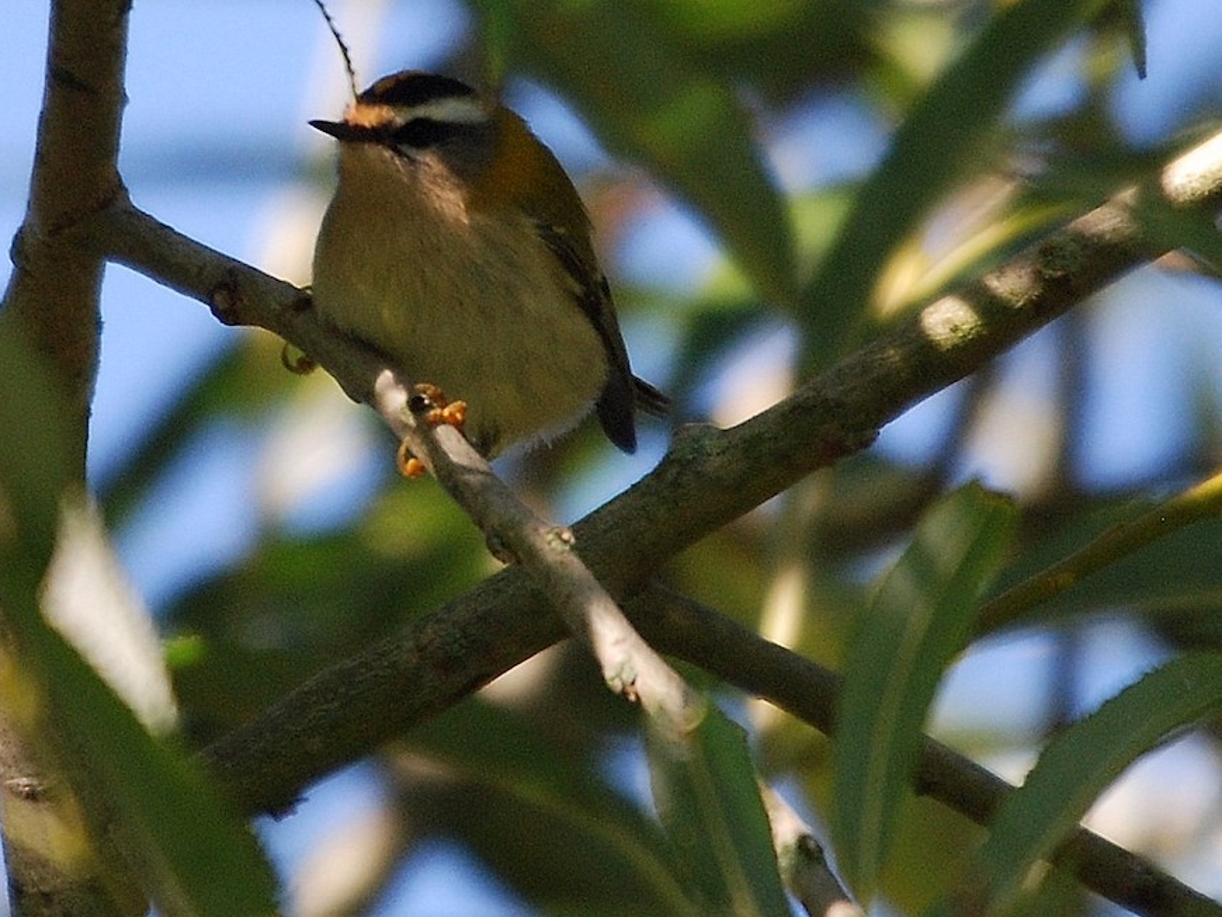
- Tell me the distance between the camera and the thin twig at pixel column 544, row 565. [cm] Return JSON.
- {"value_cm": 47}
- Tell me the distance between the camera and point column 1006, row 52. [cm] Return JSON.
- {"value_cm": 78}
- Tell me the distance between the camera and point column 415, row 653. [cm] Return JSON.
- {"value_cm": 55}
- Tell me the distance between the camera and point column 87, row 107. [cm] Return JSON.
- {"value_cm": 56}
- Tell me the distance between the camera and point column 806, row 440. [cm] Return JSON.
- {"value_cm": 52}
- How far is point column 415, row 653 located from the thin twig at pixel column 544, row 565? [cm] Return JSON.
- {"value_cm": 9}
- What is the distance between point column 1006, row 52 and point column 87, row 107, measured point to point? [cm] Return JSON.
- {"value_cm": 28}
